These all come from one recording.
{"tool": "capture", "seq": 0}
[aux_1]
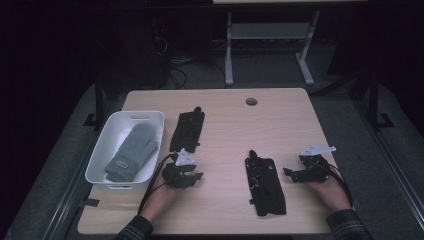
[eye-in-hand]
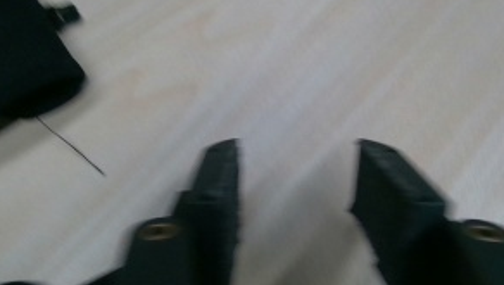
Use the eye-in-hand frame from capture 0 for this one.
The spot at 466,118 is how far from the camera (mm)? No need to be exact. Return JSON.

{"value_mm": 129}

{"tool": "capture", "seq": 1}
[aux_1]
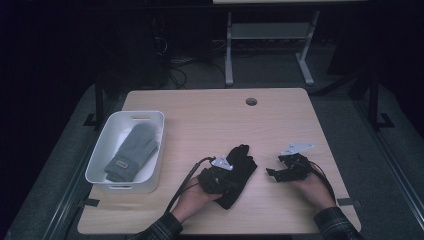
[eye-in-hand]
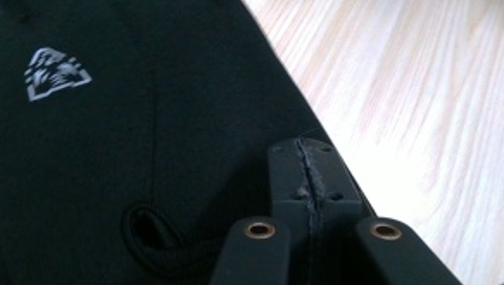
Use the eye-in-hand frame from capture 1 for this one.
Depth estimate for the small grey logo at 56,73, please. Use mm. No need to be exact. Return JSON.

{"value_mm": 111}

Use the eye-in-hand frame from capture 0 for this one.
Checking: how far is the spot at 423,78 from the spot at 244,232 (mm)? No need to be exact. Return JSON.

{"value_mm": 87}

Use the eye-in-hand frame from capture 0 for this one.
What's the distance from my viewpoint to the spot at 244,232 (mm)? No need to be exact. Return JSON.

{"value_mm": 115}

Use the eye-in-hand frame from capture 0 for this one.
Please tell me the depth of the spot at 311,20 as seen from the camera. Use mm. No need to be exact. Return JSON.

{"value_mm": 151}

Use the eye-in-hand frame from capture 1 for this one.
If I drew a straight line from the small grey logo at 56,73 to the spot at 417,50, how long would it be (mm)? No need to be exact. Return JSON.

{"value_mm": 154}

